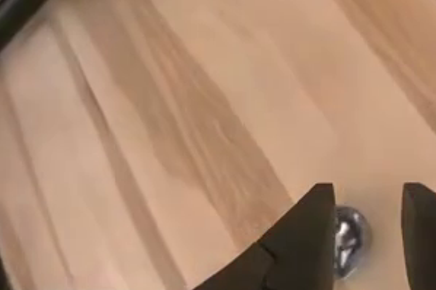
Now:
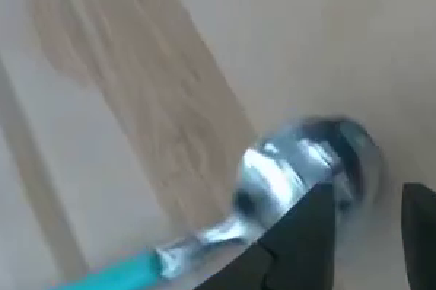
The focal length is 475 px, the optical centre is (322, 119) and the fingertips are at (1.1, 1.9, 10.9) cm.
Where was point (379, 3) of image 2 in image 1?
[363, 144]
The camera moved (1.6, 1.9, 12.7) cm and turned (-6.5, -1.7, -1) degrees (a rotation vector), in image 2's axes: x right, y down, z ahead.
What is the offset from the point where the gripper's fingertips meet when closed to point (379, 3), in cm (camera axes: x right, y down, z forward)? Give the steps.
Same point in image 1: (363, 144)
Lens distortion: small
With the camera's turn undone = (363, 144) rotated by (6.5, 1.7, 1) degrees = (377, 91)
Shift in y = 91 - 3 = 88 px
Pixels from centre = 91 - 119 = -28 px
Depth = (focal length × move down - pixels from centre × move ahead) / shift = (475 × 1.9 - (-28) × 12.7) / 88 = (902.5 - (-355.6)) / 88 = 1258.1 / 88 = 14.3 cm
Right of the camera = (x - centre x) × depth / focal length = (379 - 322) × 14.3 / 475 = 1.7 cm
Down from the camera = (y - centre y) × depth / focal length = (3 - 119) × 14.3 / 475 = -3.5 cm
From the fingertips = (right, down, depth) - fingertips = (1.7, -3.5, 14.3) - (1.1, 1.9, 10.9) = (0.6, -5.4, 3.4) cm
Between the fingers? no
